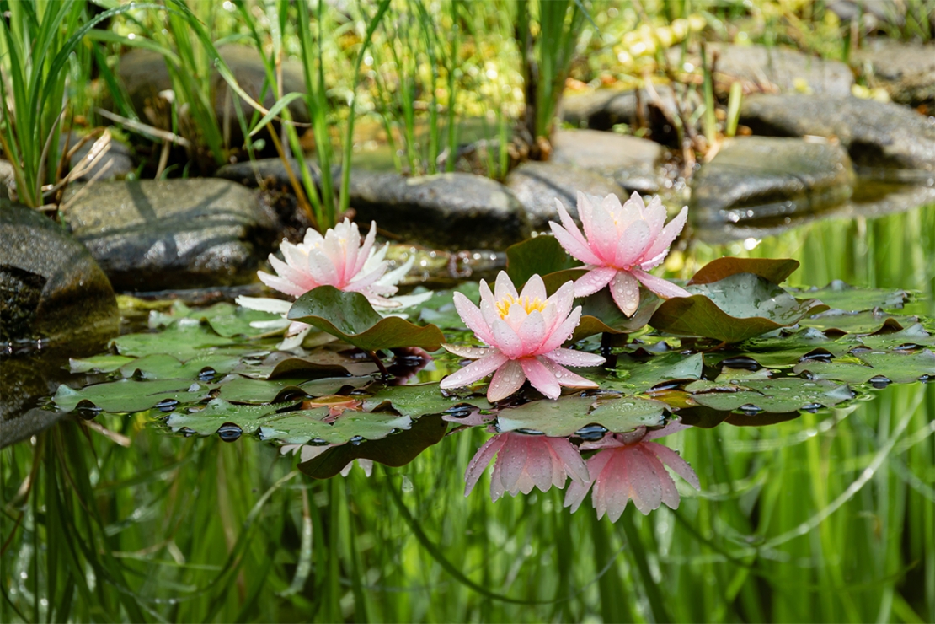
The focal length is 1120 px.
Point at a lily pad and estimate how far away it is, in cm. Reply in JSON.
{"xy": [290, 423], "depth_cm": 70.2}
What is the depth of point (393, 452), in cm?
69.5
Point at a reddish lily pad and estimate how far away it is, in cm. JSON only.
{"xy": [732, 309], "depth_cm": 76.9}
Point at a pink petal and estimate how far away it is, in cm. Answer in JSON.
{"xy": [474, 370], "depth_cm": 70.4}
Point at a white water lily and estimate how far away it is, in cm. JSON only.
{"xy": [332, 271], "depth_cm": 78.5}
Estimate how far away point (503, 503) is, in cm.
62.3
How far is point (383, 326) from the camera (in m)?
0.734
